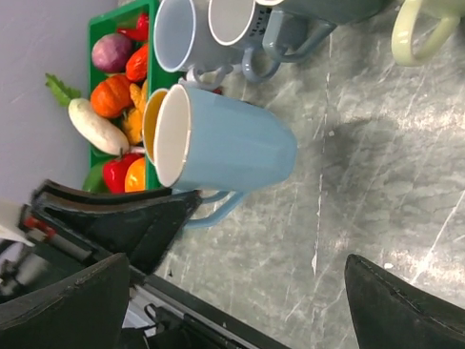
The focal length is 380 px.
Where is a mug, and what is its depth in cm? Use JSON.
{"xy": [220, 143], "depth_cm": 28.1}
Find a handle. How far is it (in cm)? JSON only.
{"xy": [405, 56], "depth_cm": 24.8}
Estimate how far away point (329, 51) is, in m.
0.376
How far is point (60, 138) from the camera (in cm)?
71.8
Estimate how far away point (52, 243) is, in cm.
26.1
